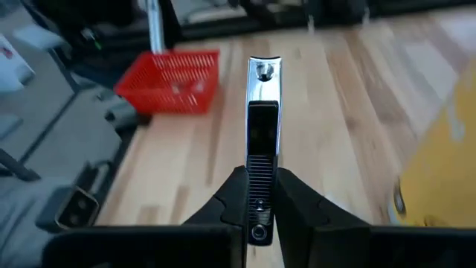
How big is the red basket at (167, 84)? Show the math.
Real size ≈ 16.1 cm
Edge pixels: (117, 83), (217, 82)
Size in the image = √((217 − 117)² + (83 − 82)²) = 100 px
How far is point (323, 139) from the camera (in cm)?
32.2
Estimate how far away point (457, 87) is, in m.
0.141
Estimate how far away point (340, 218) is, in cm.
6.2
